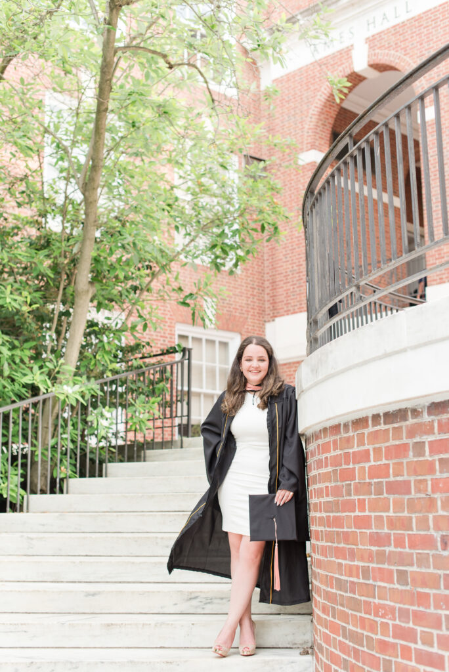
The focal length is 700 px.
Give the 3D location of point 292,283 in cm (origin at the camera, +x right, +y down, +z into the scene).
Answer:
(132, -102, 1374)

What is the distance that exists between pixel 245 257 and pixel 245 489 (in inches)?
196

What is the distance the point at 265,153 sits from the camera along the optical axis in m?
14.6

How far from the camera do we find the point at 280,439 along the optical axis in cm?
411

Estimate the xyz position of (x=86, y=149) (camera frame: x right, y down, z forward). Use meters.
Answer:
(-1.83, -2.46, 9.31)

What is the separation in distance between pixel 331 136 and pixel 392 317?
1172cm

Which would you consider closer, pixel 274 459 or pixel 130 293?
pixel 274 459

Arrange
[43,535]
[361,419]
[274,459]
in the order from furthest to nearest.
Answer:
[43,535], [274,459], [361,419]

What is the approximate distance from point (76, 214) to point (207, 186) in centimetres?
172

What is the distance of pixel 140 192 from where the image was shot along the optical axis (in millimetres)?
8219

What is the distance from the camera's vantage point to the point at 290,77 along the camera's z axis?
1404 cm

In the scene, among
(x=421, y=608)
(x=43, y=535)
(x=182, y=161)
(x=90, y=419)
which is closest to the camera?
(x=421, y=608)

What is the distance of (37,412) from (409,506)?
572 centimetres

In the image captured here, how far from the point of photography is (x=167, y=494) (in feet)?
20.6

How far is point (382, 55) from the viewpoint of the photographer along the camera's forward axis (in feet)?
40.6

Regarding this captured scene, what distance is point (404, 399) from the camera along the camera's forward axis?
2.89 m

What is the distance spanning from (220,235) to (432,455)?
19.5 feet

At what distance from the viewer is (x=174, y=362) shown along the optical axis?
9.00m

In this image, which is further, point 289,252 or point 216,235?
point 289,252

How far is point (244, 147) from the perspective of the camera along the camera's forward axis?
8.76 meters

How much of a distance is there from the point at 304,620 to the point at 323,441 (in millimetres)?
1393

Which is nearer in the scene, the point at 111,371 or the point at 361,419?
the point at 361,419

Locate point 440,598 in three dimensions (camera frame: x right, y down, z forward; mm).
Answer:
(828, 1004, 2699)
